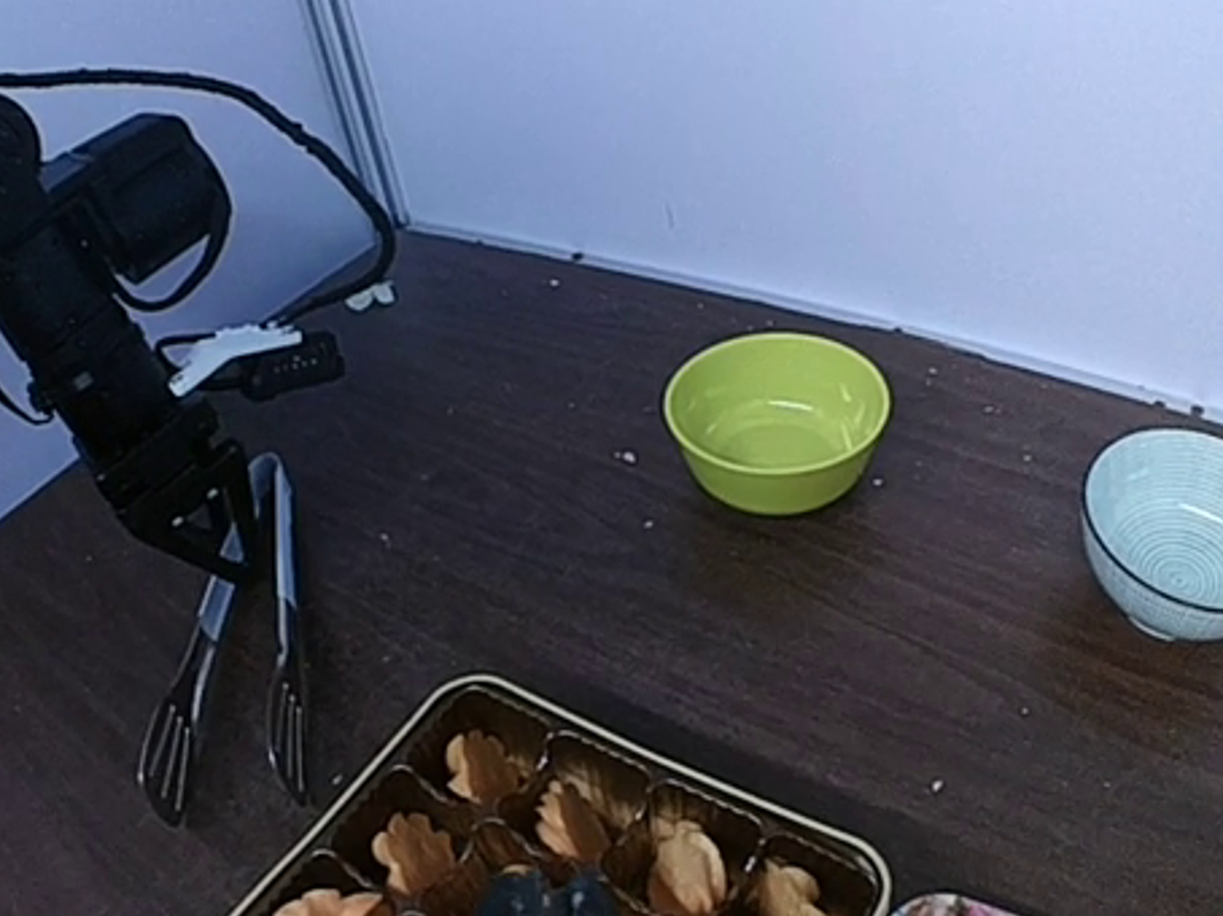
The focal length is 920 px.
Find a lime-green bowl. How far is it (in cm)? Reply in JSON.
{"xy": [777, 413], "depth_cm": 48.9}
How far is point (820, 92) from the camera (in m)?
0.524
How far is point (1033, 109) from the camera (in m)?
0.441
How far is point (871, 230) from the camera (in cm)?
55.6
